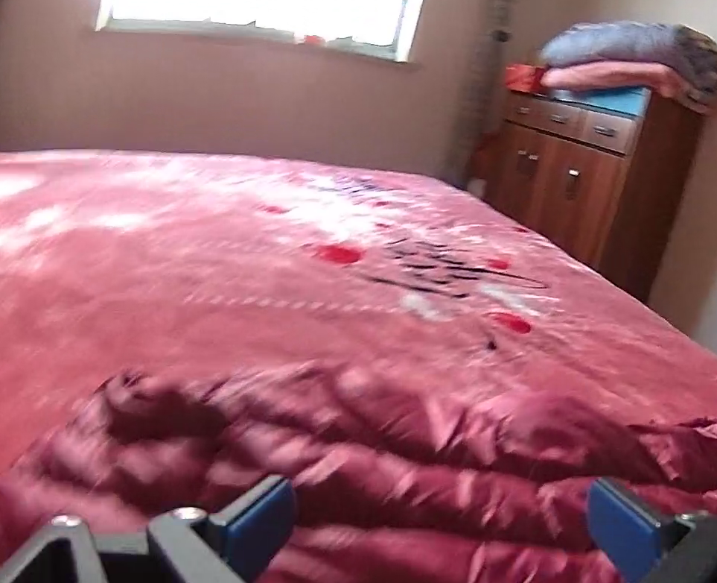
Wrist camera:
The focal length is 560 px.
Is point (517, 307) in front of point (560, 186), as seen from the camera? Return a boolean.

True

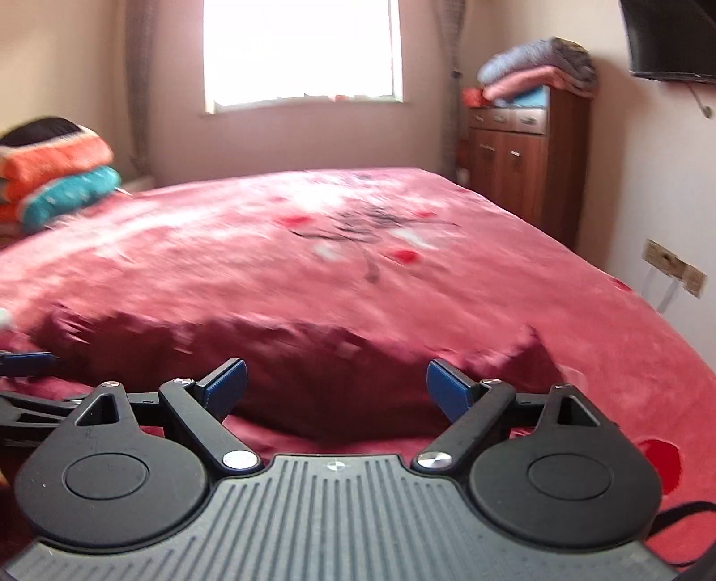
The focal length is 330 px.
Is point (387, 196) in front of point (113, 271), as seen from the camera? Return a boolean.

False

